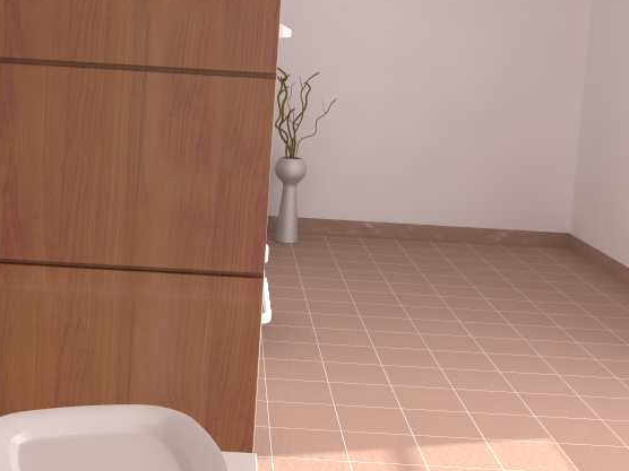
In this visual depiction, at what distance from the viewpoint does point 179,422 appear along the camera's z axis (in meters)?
1.05

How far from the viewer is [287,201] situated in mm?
6373

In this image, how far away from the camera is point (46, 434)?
102 cm

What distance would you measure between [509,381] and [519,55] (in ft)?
10.6

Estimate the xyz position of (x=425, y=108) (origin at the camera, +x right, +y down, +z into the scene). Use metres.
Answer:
(0.74, -0.85, 6.72)

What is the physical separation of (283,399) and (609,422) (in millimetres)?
1151

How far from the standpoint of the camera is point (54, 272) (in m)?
1.98

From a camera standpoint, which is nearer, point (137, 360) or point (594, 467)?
point (137, 360)

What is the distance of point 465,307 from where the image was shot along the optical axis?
16.9 ft

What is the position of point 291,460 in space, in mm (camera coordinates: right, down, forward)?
(-74, 684, 3130)

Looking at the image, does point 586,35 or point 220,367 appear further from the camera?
point 586,35

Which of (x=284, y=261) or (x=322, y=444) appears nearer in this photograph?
(x=322, y=444)

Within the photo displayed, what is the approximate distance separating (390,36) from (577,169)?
1.54 metres

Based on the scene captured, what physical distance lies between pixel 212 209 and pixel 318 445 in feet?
4.86

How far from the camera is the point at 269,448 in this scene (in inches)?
126

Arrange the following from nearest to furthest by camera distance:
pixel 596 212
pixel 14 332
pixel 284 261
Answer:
pixel 14 332 < pixel 284 261 < pixel 596 212

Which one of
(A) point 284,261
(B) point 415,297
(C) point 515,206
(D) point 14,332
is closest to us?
(D) point 14,332

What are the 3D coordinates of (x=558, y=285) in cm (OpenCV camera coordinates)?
(137, 27, 580)

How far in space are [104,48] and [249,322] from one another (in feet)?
2.03

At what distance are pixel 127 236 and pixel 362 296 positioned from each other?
330cm

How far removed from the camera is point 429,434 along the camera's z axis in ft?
11.3

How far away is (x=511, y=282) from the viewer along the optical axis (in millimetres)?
5773

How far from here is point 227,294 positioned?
2.02 meters
